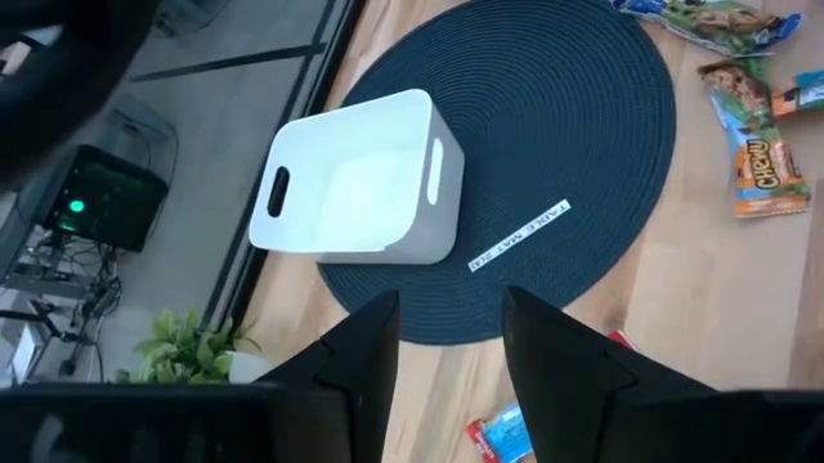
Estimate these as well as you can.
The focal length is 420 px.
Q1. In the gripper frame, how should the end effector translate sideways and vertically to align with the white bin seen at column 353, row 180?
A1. The in-plane displacement from the gripper axis to the white bin seen at column 353, row 180 amounts to 0.080 m to the left and 0.046 m down.

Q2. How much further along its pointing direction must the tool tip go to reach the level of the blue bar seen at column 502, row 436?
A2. The forward offset of the blue bar seen at column 502, row 436 from the gripper's fingertips along the tool axis is 0.130 m.

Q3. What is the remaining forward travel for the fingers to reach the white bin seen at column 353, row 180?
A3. Ignoring sideways offset, the white bin seen at column 353, row 180 is ahead of the fingertips along the approach axis by 0.360 m.

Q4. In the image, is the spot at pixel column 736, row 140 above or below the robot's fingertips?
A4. The spot at pixel column 736, row 140 appears above the robot's fingertips in the image.

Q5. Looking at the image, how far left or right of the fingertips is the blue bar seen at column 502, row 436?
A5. Measured sideways from the fingers, the position of the blue bar seen at column 502, row 436 is 0.051 m to the right.

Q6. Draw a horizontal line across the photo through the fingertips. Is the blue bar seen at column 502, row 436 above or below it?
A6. The blue bar seen at column 502, row 436 appears below the fingertips in the photo.

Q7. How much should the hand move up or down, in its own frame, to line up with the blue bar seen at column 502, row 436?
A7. The up/down move of the end effector in its own frame that lines it up with the blue bar seen at column 502, row 436 is 0.177 m down.

